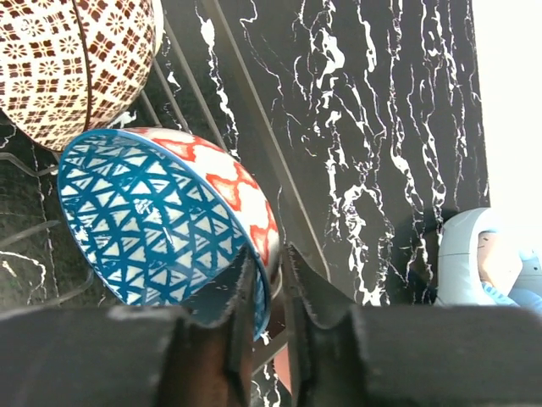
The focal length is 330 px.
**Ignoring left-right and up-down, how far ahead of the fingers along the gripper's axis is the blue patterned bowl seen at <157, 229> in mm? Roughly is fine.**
roughly 32 mm

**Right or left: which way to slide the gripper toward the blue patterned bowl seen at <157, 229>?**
left

